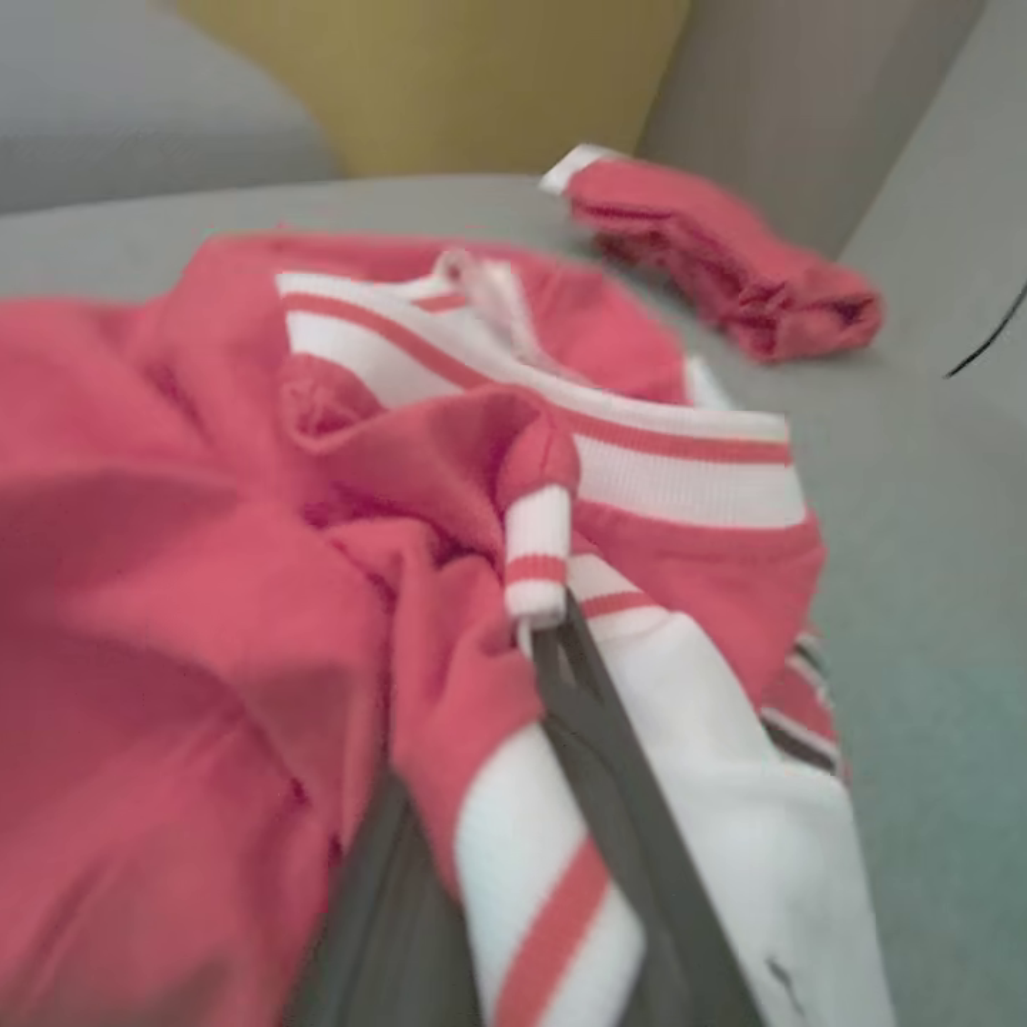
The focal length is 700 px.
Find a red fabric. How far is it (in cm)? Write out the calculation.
Position in the image: (792, 304)
Endpoints: (574, 172), (856, 347)
Apparent size = √((856 - 574)² + (347 - 172)²) = 332 px
Actual size ≈ 17.4 cm
Depth = focal length · actual size / apparent size = 700 · 17.4 / 332 = 36.7 cm
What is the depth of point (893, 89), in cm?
71.6
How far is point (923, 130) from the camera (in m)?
0.786
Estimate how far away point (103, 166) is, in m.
0.436
